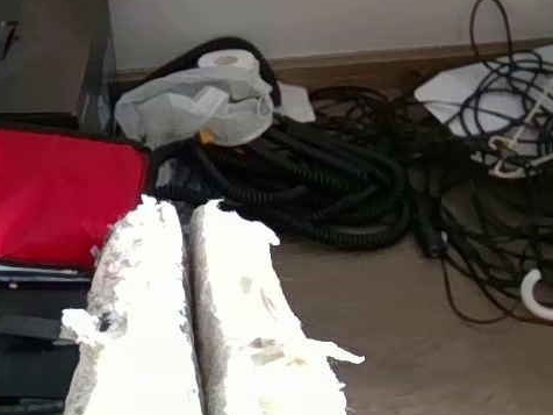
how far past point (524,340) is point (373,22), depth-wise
About 37.4 cm.

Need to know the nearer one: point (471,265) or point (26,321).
Point (26,321).

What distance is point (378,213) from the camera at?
About 111.8 cm.

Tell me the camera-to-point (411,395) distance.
About 90.5 cm.

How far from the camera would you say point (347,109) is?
About 134.6 cm.

